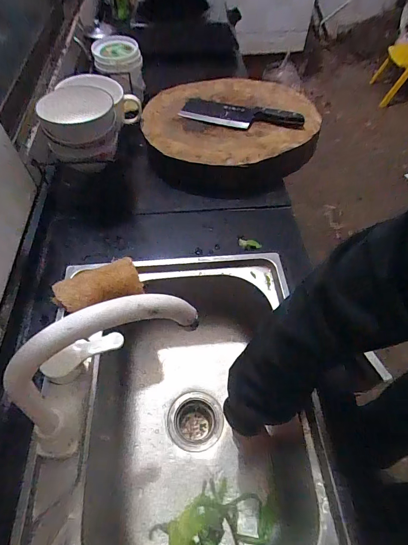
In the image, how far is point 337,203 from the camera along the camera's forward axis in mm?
1710

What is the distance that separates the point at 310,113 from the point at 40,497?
34.46 inches

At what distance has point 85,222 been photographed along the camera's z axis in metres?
0.68

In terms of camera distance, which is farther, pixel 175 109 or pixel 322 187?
pixel 322 187

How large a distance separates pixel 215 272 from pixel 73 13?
0.88 metres

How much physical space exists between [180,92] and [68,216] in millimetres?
437

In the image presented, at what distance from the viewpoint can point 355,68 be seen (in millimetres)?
2061

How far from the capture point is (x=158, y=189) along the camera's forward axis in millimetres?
731

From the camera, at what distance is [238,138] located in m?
0.74

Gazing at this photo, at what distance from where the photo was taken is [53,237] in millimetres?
656

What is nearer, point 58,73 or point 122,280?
point 122,280

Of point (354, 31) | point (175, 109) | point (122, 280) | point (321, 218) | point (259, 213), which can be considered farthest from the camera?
point (354, 31)

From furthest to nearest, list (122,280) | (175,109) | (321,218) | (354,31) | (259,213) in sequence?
(354,31)
(321,218)
(175,109)
(259,213)
(122,280)

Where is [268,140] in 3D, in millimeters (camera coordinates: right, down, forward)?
(145, -298, 727)

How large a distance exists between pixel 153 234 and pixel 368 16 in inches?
90.82

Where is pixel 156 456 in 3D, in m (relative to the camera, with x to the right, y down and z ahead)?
(-0.090, 0.345, 0.603)

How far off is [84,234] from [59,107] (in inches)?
10.01

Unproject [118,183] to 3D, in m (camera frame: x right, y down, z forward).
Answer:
(-0.191, -0.201, 0.723)

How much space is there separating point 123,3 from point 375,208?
4.923 ft

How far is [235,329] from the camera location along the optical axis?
0.72m

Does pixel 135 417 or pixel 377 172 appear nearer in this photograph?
pixel 135 417

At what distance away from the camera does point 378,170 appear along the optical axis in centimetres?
183.5

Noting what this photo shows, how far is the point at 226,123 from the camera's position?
758mm
